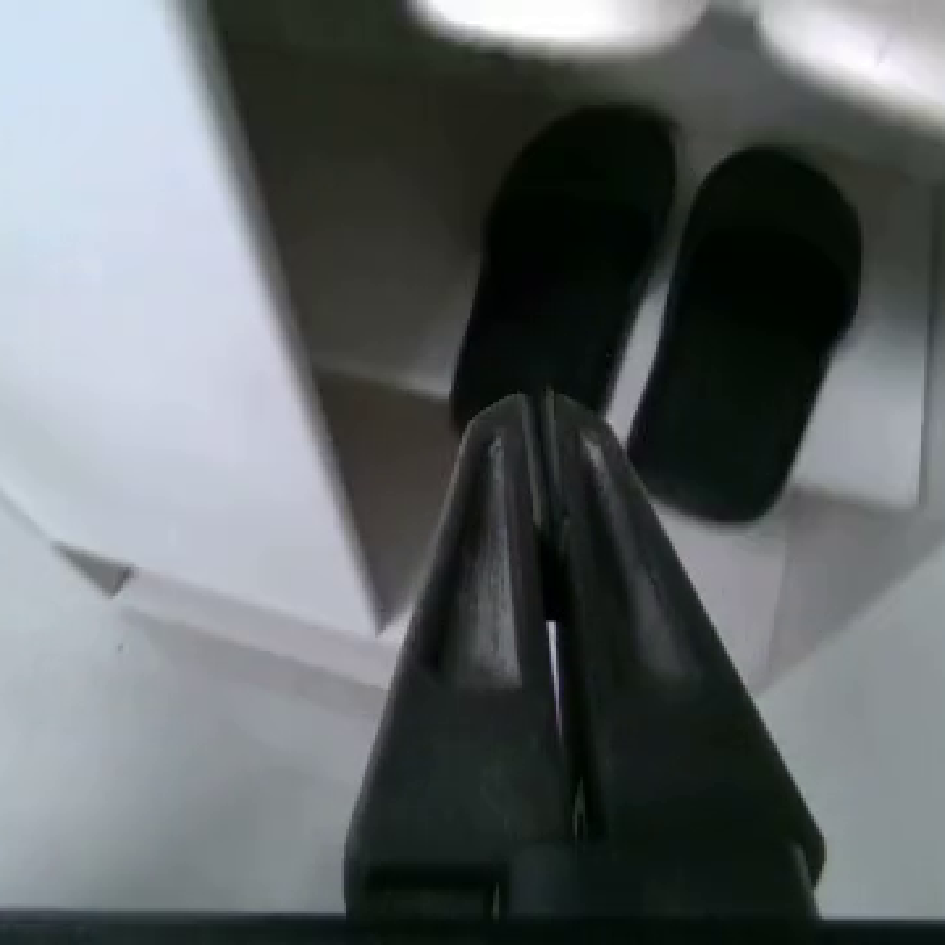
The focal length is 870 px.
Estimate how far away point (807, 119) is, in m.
0.497
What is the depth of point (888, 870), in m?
0.373
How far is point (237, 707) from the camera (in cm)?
76.5
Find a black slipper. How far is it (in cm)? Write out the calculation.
Location: (762, 297)
Edge pixels: (665, 314), (828, 357)
Apparent size = √((828 − 665)² + (357 − 314)²) = 169 px
Actual size ≈ 8.4 cm
Depth = focal length × actual size ÷ apparent size = 870 × 8.4 ÷ 169 = 43.2 cm
